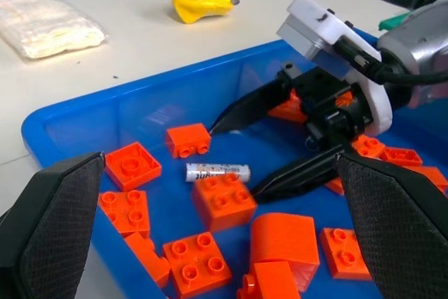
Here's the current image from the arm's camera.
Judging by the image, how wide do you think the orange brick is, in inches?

1.3 inches

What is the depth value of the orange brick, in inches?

8.1 inches

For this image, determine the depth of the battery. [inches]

9.1 inches

